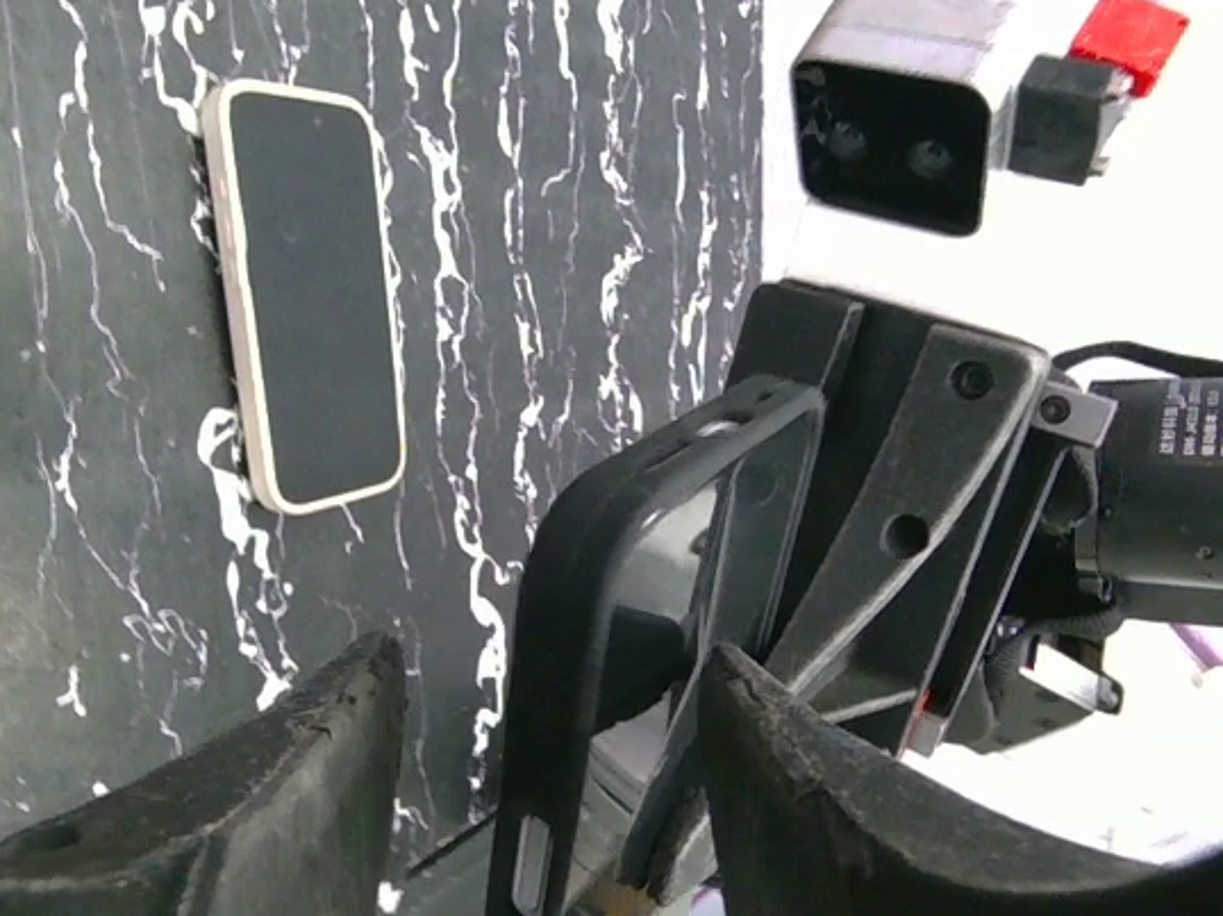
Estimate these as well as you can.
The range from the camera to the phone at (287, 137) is 34.5 cm.
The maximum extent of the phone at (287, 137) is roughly 15.2 cm.
